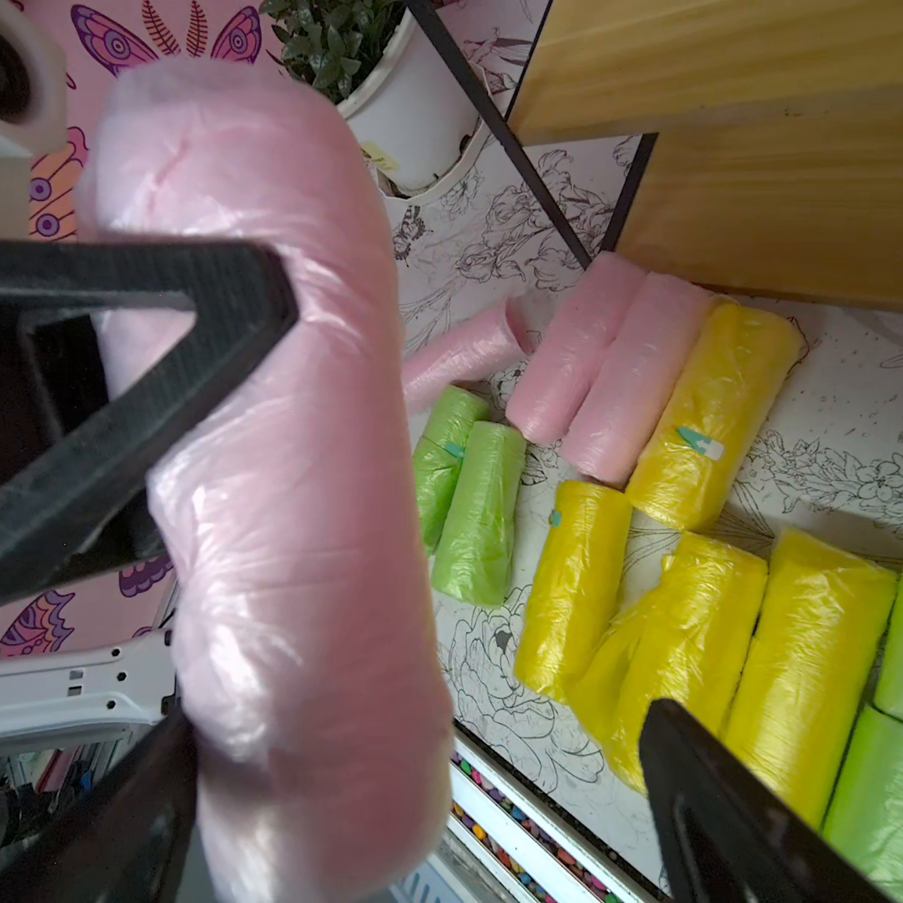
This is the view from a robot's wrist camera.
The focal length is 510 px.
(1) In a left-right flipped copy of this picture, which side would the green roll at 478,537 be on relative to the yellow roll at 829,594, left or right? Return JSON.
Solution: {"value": "right"}
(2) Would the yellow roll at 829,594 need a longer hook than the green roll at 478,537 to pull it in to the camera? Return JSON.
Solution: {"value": "no"}
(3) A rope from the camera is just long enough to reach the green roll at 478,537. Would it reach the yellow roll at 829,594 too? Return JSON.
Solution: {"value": "yes"}
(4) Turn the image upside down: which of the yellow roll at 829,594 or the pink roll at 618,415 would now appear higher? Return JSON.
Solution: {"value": "the yellow roll"}
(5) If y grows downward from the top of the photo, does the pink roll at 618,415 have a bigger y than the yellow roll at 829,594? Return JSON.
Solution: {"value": "no"}
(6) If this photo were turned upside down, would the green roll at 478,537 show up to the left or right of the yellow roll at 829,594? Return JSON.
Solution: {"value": "right"}
